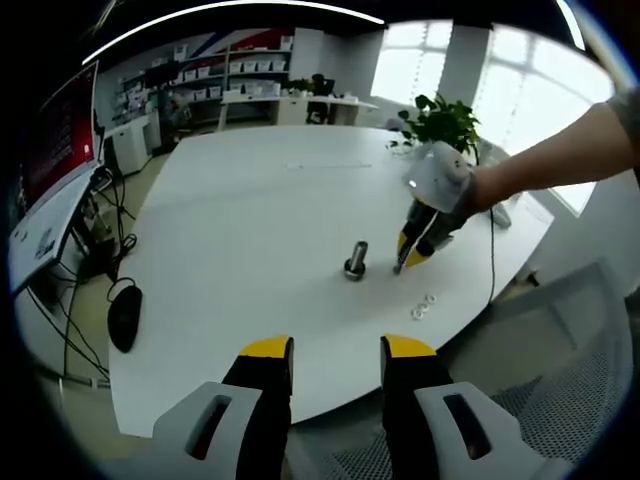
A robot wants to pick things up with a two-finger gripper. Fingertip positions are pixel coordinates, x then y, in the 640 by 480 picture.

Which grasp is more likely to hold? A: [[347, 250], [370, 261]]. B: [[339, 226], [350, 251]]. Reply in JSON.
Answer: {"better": "A", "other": "misses"}

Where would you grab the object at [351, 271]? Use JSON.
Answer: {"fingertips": [[340, 249], [373, 271]]}

